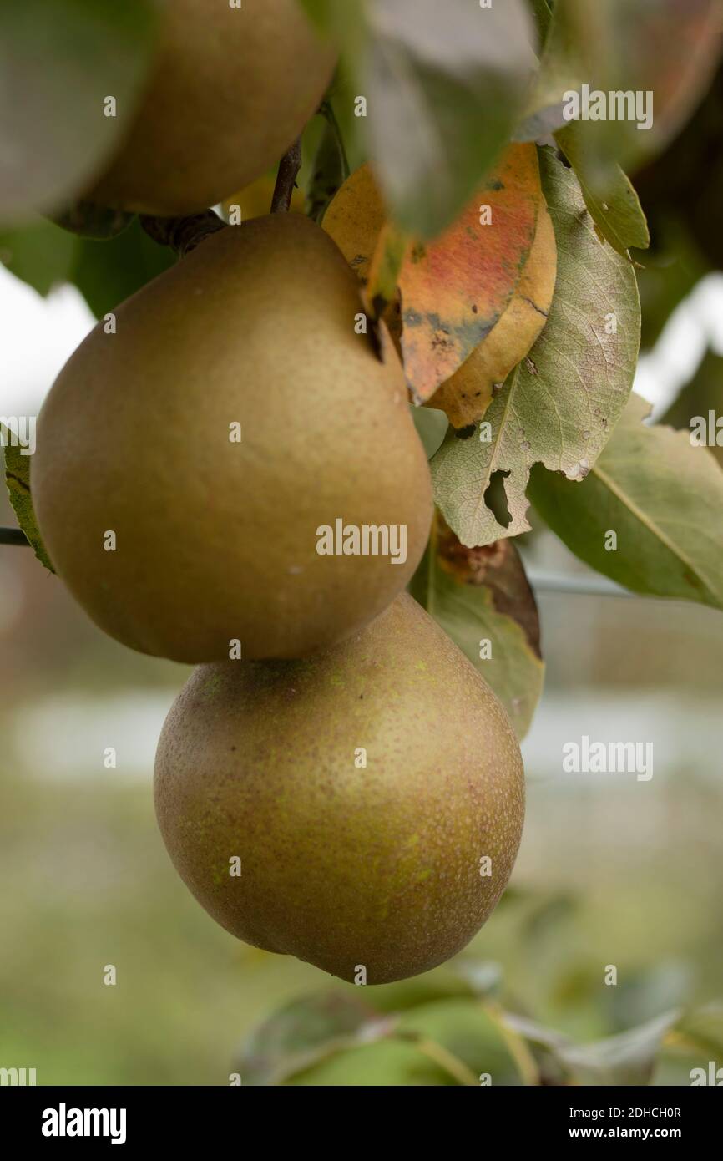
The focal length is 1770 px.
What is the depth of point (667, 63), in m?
0.268
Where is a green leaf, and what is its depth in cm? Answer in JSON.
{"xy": [549, 382], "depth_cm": 38.5}
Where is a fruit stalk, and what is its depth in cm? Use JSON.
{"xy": [287, 178], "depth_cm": 35.2}
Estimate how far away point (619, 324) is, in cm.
38.3
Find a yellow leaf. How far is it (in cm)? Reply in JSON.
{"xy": [503, 336], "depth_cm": 36.8}
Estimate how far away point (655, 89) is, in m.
0.269
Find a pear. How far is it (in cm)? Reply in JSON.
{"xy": [235, 458], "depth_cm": 30.9}
